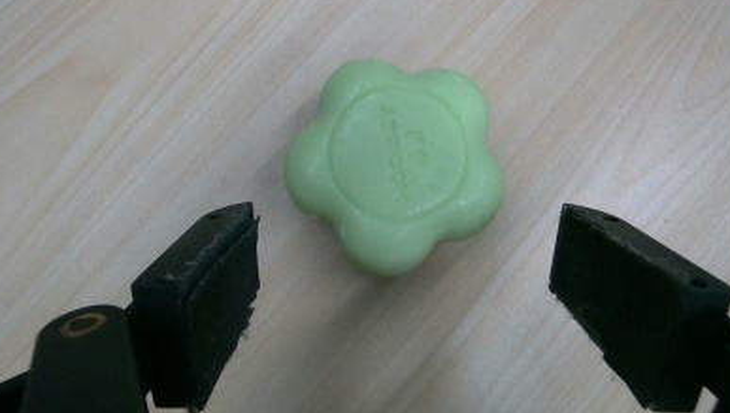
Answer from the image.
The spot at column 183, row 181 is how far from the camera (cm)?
I'd say 15 cm.

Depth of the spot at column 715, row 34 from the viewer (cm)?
The spot at column 715, row 34 sits about 15 cm away.

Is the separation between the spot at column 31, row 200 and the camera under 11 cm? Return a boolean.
false

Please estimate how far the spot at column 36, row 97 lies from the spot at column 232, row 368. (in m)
About 0.12 m.

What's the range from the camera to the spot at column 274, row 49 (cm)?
About 15 cm.

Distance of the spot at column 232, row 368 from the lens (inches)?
That's 6 in.

